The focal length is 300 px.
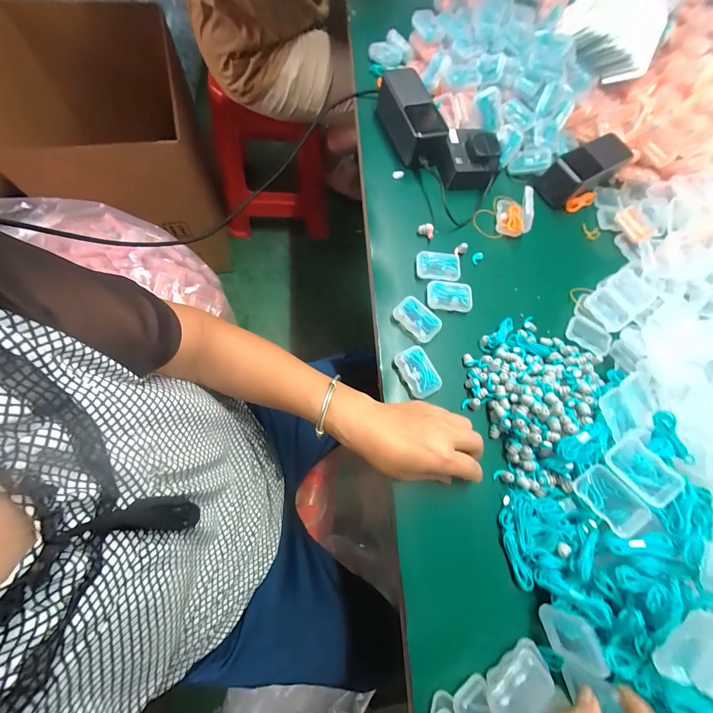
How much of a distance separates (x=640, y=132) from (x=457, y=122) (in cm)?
29.0

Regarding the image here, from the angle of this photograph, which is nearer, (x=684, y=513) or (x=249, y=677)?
(x=684, y=513)

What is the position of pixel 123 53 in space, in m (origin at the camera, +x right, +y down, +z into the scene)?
(-0.715, -0.930, 0.920)

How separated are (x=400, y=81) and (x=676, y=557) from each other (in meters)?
0.61

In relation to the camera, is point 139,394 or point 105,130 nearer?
point 139,394

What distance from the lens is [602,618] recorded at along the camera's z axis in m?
0.25

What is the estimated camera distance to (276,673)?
38.4cm

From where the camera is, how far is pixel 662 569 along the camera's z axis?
0.817 ft

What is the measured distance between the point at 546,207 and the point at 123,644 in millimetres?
639

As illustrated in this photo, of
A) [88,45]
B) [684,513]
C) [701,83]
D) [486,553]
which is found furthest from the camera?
[88,45]

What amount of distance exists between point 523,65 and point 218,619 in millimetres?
813

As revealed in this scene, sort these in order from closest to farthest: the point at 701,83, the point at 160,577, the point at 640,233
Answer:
the point at 160,577 → the point at 640,233 → the point at 701,83

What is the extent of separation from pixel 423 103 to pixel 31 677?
62.3cm

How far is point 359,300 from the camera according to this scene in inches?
44.34

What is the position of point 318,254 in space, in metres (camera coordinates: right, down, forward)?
(-0.148, -0.397, 1.166)

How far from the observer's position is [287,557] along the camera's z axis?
1.323 feet

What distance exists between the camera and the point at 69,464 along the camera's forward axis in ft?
0.58

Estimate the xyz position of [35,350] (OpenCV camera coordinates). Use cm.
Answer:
(-18.1, -0.3, 16.9)

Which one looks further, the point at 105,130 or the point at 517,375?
the point at 105,130

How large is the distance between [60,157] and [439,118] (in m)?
1.04

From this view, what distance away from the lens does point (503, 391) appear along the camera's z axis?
32.7 cm

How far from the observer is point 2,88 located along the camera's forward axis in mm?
948

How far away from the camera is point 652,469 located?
0.28m
